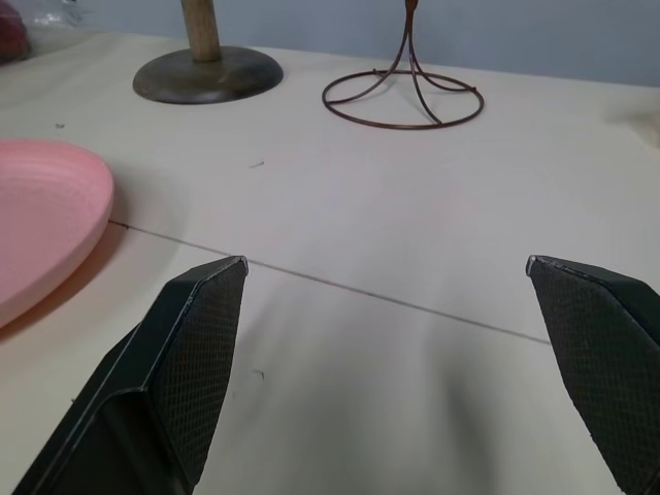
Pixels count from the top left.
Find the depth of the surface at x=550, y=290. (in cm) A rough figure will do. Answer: 9 centimetres
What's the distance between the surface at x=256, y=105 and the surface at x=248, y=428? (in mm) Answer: 341 millimetres
